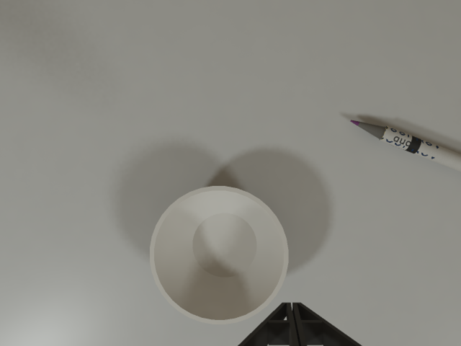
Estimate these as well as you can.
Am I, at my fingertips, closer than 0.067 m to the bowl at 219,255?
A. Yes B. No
B
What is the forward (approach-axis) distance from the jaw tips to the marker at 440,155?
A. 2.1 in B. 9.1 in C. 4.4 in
C
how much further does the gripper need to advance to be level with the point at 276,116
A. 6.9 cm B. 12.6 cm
B
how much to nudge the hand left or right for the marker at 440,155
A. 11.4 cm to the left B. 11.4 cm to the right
B
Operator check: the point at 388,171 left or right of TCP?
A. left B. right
B
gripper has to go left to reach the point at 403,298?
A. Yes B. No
B
